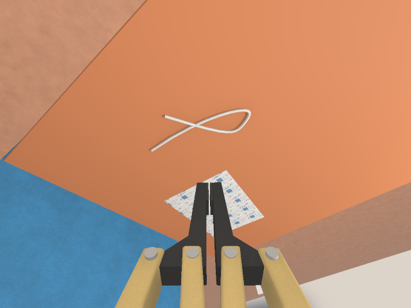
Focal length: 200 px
point 232,89 vs point 62,179 farther: Point 62,179
point 98,21 observed depth: 85cm
Euclidean distance point 98,21 to point 62,179: 75cm
